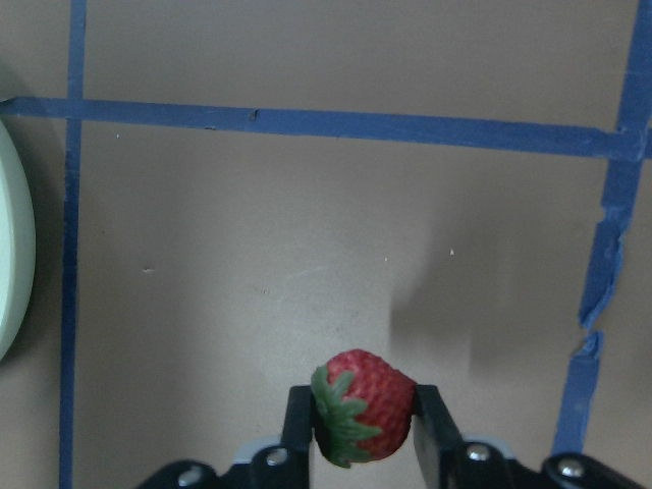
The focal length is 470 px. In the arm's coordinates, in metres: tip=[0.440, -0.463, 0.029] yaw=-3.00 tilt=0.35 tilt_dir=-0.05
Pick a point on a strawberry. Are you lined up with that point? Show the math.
Strawberry: at (363, 396)
Going straight down, the gripper lands at: (363, 416)
Offset right in the image ≈ 0.006 m
Offset up in the image ≈ 0.013 m
Image right, in the arm's axes = (cos(yaw), sin(yaw)) = (cos(-3.00), sin(-3.00)) = (-0.990, -0.141)
Image up, in the arm's axes = (-sin(yaw), cos(yaw)) = (0.141, -0.990)
Move = offset right · image right + offset up · image up = 0.006 · (-0.990, -0.141) + 0.013 · (0.141, -0.990) = (-0.004, -0.014) m
New position = tip + move = (0.440, -0.463) + (-0.004, -0.014) = (0.436, -0.477) m
Length of the move = √((-0.004)² + (-0.014)²) = 0.015 m
Lined up (within 0.02 m)? 0.015 < 0.02, so yes
